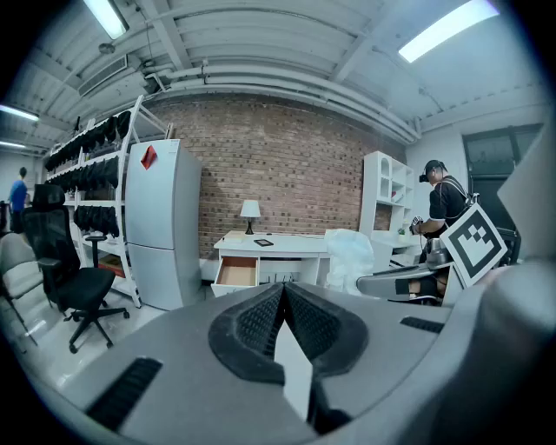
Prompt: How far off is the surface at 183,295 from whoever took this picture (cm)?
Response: about 94.4 centimetres

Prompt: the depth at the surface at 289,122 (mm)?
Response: about 1427 millimetres

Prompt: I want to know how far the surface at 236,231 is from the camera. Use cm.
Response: about 144.9 centimetres

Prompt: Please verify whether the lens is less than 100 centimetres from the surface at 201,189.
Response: no

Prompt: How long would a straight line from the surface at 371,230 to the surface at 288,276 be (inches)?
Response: about 47.9 inches

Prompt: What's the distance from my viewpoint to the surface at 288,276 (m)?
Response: about 1.559 metres

